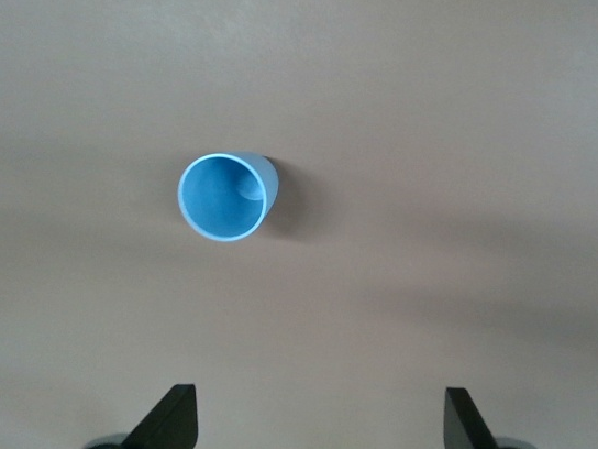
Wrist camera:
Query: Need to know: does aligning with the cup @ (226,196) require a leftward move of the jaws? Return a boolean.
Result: true
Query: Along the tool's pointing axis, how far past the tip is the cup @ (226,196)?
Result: Around 309 millimetres forward.
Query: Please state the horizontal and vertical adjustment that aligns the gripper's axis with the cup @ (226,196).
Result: It's 122 millimetres left and 74 millimetres up in the gripper's frame.
